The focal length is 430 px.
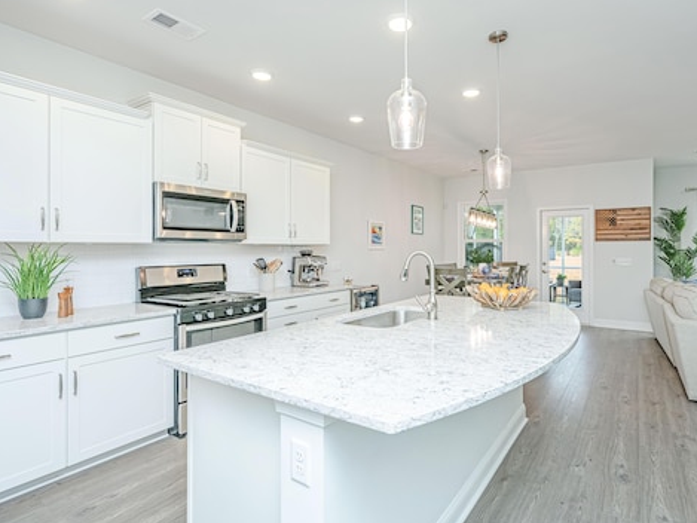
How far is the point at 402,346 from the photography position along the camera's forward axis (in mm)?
1742

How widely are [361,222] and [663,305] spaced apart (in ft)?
11.6

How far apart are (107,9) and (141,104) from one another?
73cm

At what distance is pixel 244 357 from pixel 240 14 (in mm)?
1997

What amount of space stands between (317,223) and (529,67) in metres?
2.47

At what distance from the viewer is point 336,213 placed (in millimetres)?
5305

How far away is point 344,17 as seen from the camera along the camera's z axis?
2467 millimetres

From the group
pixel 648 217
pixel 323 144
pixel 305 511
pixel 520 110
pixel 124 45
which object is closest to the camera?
pixel 305 511

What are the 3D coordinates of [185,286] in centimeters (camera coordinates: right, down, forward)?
(-131, 20, 357)

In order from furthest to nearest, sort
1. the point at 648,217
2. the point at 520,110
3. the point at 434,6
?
the point at 648,217
the point at 520,110
the point at 434,6

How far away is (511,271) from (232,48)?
4.23m

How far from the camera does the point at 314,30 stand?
104 inches

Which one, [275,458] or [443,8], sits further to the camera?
[443,8]

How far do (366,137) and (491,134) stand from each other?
1469 mm

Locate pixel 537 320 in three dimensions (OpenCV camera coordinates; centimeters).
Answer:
(105, 32, 231)

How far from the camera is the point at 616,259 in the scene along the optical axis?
6392 millimetres

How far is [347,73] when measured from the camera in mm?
3264

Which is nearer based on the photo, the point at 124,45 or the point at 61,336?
the point at 61,336

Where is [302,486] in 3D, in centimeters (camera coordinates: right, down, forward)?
(-12, 63, 123)

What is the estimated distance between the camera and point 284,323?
3.78 meters

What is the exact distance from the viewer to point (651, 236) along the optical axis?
6.07 metres

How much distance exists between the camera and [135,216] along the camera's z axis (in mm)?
3022

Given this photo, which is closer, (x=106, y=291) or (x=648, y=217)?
(x=106, y=291)
